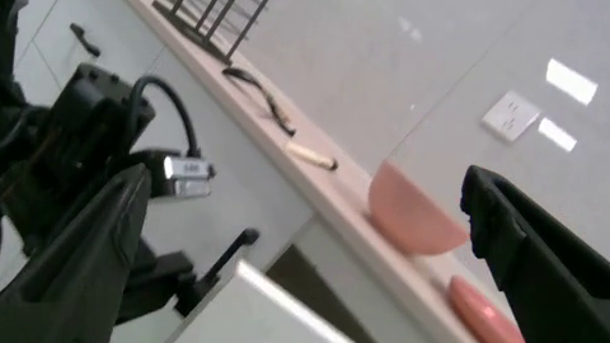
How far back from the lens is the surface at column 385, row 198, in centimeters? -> 51.2cm
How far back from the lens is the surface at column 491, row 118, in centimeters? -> 98.8cm
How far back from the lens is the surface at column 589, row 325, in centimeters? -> 7.5cm
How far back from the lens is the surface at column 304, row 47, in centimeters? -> 129.6cm
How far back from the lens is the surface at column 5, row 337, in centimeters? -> 6.3cm
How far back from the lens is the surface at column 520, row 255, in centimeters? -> 9.7cm
